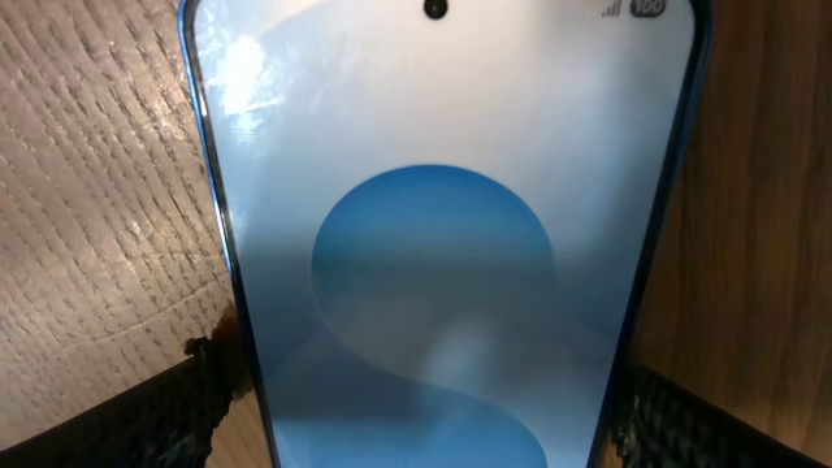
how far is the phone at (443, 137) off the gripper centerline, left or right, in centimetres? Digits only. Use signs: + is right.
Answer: 0.5
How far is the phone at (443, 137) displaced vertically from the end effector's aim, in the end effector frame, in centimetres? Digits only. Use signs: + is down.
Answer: -5.7
